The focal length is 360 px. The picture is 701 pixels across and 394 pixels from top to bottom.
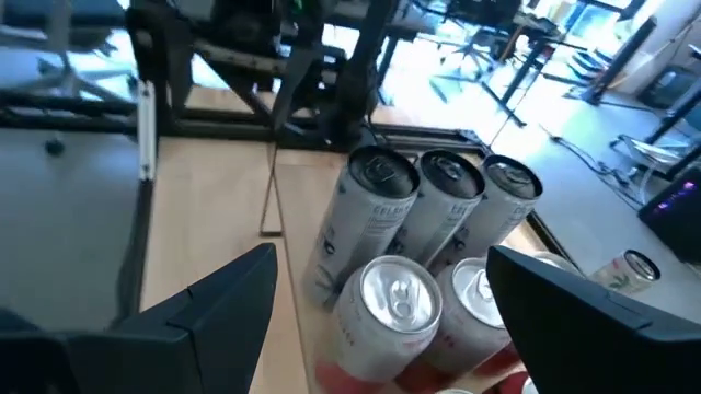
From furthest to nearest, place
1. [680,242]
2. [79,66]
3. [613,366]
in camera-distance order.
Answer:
1. [680,242]
2. [79,66]
3. [613,366]

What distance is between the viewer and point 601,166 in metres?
3.202

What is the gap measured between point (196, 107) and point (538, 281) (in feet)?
2.399

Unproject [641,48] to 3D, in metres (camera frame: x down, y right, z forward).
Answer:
(-1.882, 3.609, 4.466)

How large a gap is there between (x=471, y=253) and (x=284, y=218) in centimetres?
20.1

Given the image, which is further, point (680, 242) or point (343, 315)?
point (680, 242)

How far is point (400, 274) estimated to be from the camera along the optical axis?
23.6 cm

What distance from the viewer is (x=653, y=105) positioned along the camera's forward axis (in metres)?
4.614

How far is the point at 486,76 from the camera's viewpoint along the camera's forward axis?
3920 mm

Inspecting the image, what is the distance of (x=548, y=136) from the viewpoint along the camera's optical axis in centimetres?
335.6

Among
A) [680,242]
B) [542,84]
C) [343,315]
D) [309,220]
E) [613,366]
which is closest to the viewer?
[613,366]

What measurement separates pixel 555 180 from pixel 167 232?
295.5 centimetres

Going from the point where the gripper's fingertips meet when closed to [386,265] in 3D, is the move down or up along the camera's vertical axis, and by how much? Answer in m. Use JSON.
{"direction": "down", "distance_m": 0.028}

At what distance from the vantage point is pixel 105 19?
1419 millimetres

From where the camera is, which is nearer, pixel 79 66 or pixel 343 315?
pixel 343 315

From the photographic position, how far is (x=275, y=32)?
31.1 centimetres

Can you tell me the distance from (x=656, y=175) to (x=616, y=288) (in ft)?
11.852

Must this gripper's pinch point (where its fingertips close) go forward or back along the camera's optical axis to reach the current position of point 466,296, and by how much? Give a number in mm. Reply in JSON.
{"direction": "forward", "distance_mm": 130}

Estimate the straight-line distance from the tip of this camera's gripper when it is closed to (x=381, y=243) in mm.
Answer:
166

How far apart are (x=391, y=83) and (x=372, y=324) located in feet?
10.307

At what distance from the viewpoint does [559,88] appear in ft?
14.623

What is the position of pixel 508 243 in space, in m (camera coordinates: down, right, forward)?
(0.094, 0.302, 0.707)

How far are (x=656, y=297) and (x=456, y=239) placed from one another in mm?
2597

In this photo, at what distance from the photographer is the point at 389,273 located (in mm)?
235

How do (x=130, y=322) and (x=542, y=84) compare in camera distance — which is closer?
(x=130, y=322)

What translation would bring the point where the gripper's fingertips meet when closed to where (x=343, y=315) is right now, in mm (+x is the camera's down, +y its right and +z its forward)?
(59, -20, 121)

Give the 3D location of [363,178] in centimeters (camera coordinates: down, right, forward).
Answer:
(-1.2, 0.4, 24.1)
